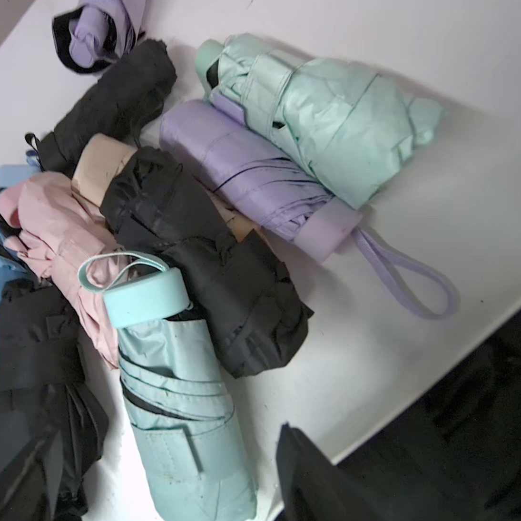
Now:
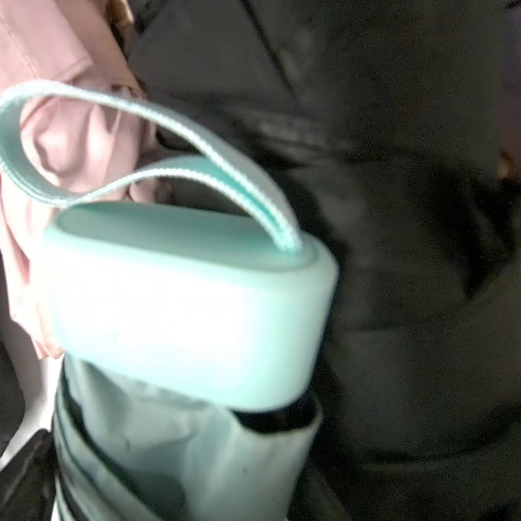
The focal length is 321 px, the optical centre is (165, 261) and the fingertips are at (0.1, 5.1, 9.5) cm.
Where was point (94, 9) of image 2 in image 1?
[101, 227]
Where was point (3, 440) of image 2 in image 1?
[101, 437]
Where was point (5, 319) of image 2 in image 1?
[91, 364]
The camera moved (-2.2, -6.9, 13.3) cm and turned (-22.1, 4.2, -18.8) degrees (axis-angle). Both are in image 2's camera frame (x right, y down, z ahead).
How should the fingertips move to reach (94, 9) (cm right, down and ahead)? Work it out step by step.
Same point in image 1: (101, 227)
Lens distortion: small, but non-square pixels can throw off triangulation
Depth: about 9.8 cm
Right of the camera: about -2.2 cm
Down from the camera: about -7.2 cm
Offset = (right, down, depth) - fingertips = (-2.2, -7.2, 9.8) - (0.1, 5.1, 9.5) = (-2.3, -12.3, 0.3) cm
Between the fingers? no
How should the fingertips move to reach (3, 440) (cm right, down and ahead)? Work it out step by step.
Same point in image 1: (101, 437)
Lens distortion: small
Without the rotation = (101, 437) rotated by (22.1, -4.2, 18.8) degrees = (55, 272)
Parallax in y = 272 - 440 = -168 px
Pixels from centre = 272 - 261 = 11 px
Depth = (focal length * move down - pixels from centre * move ahead) / parallax = (321 * (-6.9) - 11 * 13.3) / (-168) = (-2214.9 - 146.3) / (-168) = -2361.2 / (-168) = 14.1 cm
Right of the camera: about -7.2 cm
Down from the camera: about 7.4 cm
Offset = (right, down, depth) - fingertips = (-7.2, 7.4, 14.1) - (0.1, 5.1, 9.5) = (-7.3, 2.3, 4.6) cm
Between the fingers? no
